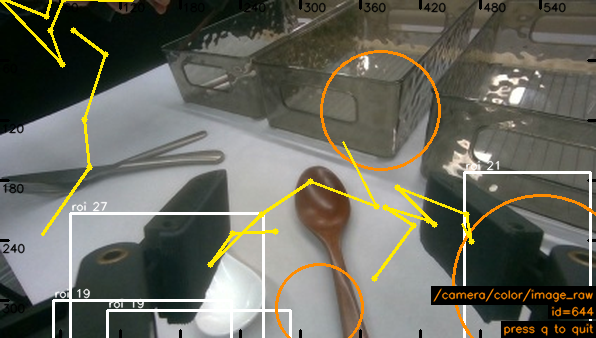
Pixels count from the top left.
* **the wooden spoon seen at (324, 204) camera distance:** 22.4 centimeters
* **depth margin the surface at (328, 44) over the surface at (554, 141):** 25.2 centimeters
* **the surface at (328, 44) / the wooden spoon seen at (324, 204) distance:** 28.7 centimeters
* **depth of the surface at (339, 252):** 20.1 centimeters
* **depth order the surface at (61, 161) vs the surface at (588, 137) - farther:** the surface at (61, 161)
